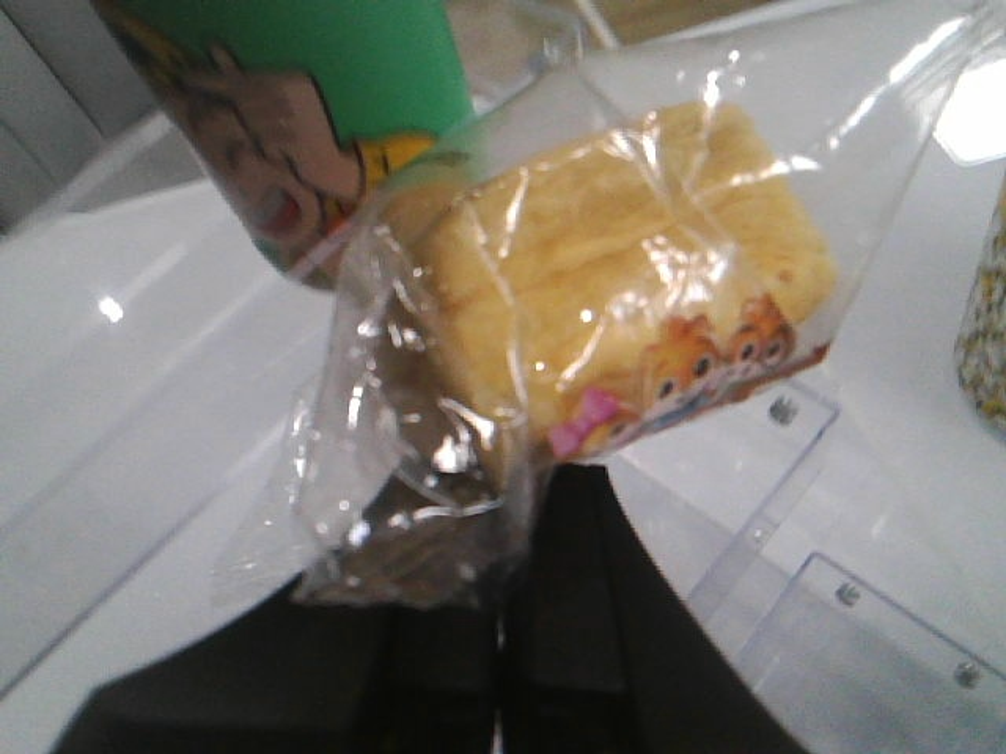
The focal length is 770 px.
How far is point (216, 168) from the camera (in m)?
0.167
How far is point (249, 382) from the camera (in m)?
0.447
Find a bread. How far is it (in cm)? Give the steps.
Pixel: (648, 250)
Edges: (577, 142), (666, 422)
Size in the image = √((666 − 577)² + (422 − 142)²) = 294 px
Real size ≈ 4.6 cm
Distance from the camera = focal length × real size ÷ size in the image = 770 × 4.6 ÷ 294 = 12.0 cm
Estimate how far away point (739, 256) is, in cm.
11.2
